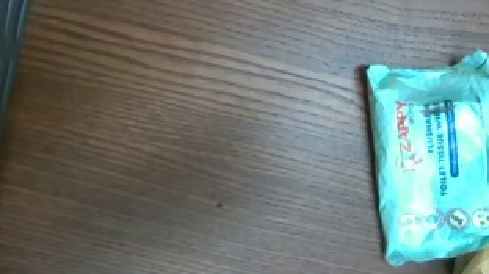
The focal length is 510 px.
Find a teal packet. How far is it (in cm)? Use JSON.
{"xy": [430, 104], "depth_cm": 30.6}
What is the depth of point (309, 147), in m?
0.33
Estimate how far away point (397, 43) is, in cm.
32.6
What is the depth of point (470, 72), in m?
0.31
